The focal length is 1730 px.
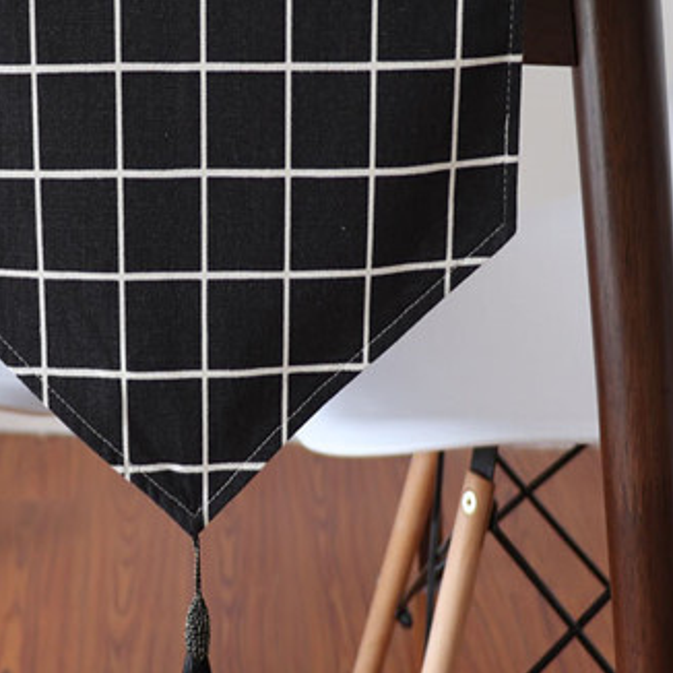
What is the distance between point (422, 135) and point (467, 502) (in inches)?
13.2

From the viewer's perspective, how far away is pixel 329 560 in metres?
2.06

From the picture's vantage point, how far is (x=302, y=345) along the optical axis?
0.94 metres

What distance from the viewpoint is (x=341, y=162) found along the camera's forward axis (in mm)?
910

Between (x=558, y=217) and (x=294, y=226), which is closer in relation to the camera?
(x=294, y=226)

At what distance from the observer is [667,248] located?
99 centimetres

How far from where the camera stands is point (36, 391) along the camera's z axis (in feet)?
3.12

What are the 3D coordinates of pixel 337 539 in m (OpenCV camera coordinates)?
(0.00, 0.24, 2.11)

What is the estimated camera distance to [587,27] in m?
0.95

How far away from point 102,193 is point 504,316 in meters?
0.53

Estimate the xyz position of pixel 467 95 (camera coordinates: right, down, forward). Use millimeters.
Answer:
(68, -126, 915)

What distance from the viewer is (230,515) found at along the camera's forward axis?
2156mm

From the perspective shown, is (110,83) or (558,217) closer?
(110,83)

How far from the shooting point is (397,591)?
1.41 m

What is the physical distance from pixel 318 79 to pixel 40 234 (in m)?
0.17

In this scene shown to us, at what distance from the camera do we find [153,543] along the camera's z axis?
2069mm

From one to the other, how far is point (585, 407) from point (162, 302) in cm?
41

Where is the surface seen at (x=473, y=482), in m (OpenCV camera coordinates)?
(0.09, 0.10, 1.18)

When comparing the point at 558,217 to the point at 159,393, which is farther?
the point at 558,217

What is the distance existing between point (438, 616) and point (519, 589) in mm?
860

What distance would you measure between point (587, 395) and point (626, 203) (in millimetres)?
292
